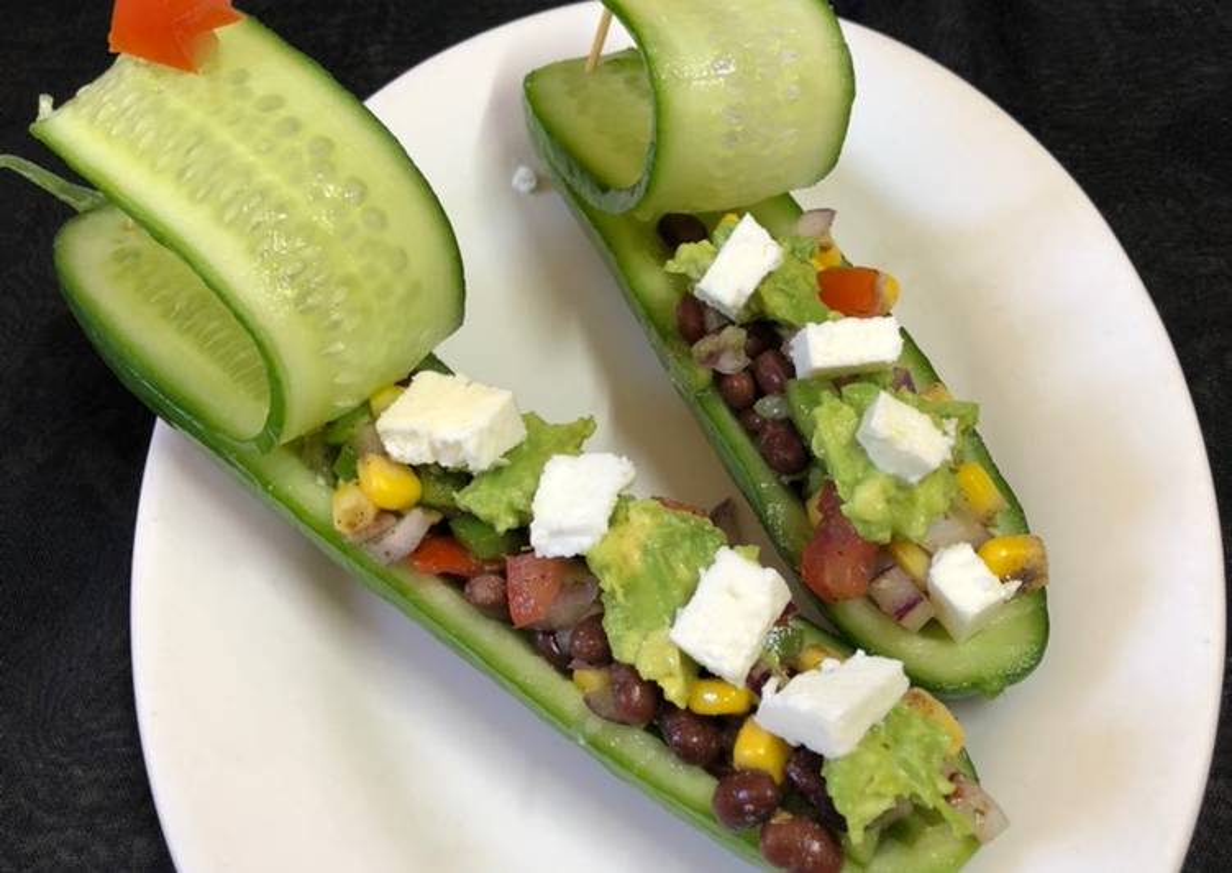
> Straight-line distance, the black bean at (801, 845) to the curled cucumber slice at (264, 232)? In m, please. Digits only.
0.125
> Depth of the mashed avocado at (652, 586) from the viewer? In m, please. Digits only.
0.294
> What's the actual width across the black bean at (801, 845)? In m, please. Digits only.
0.008
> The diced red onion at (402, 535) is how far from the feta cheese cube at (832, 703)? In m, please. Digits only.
0.079
